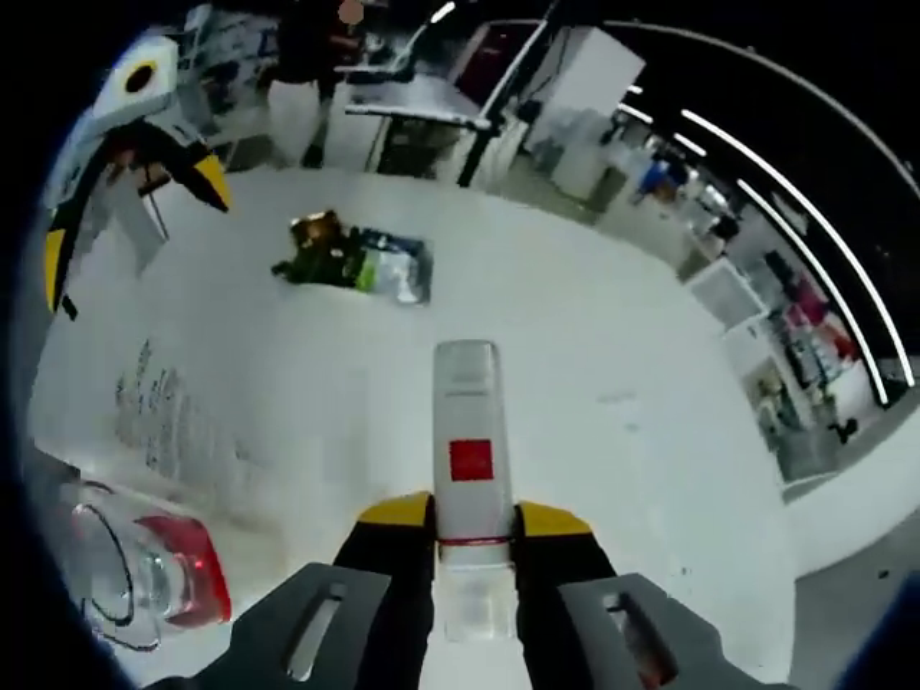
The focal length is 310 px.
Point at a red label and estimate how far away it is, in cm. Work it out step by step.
Position in the image: (469, 447)
Edge pixels: (450, 460), (492, 460)
Apparent size = 492 - 450 = 42 px
True size ≈ 1.4 cm
Depth = focal length * true size / apparent size = 310 * 1.4 / 42 = 10.3 cm
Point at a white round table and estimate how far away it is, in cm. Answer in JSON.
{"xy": [604, 431], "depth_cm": 30.8}
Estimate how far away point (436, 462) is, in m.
0.102
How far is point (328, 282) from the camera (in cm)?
27.3
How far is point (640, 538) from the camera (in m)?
0.247
